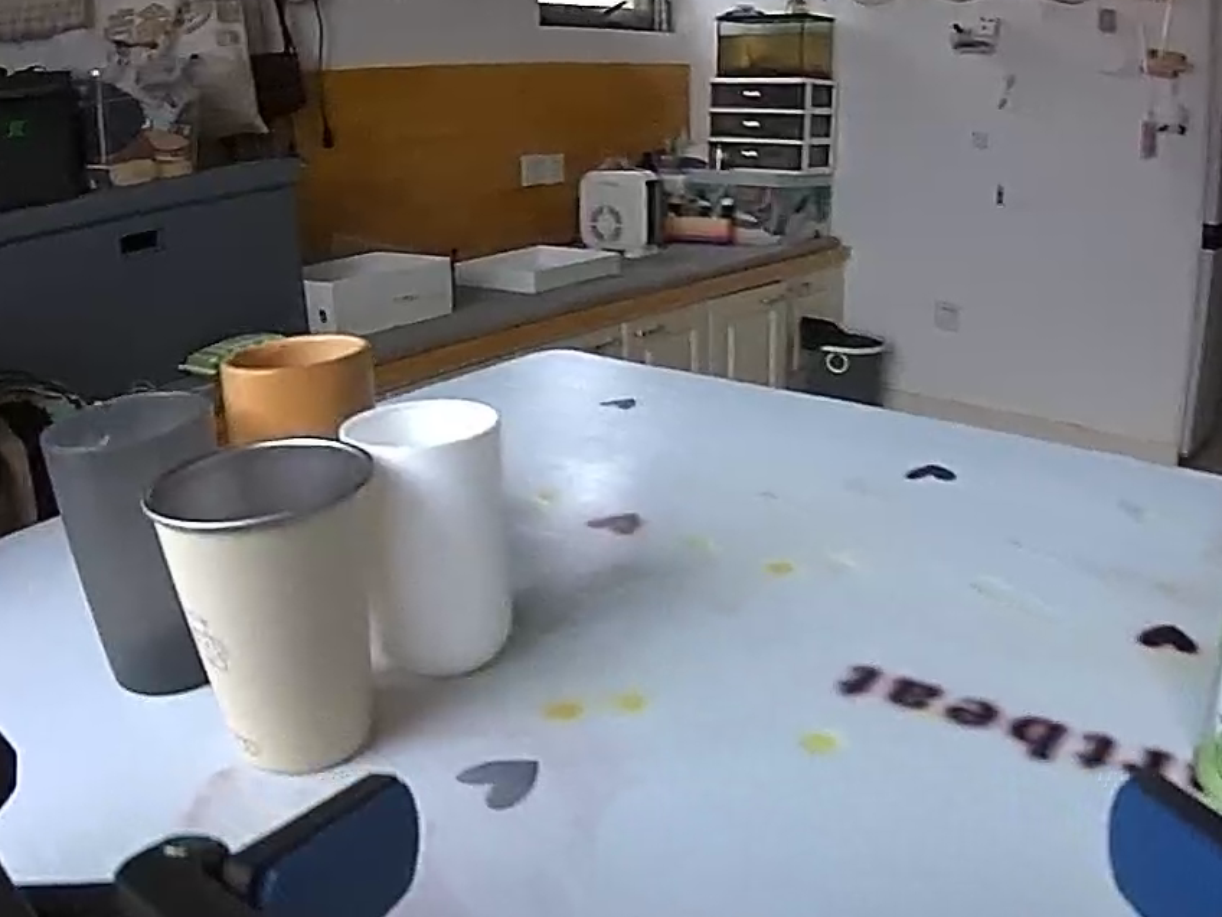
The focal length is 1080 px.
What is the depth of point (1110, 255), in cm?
274.0
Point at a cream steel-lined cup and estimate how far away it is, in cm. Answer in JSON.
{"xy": [265, 604], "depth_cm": 31.6}
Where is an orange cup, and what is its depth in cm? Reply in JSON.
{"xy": [296, 381], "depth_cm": 41.2}
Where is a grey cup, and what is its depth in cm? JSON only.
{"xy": [124, 541], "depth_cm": 36.0}
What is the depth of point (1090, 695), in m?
0.407
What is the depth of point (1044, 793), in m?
0.351
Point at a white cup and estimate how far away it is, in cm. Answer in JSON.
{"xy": [433, 534], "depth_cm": 38.6}
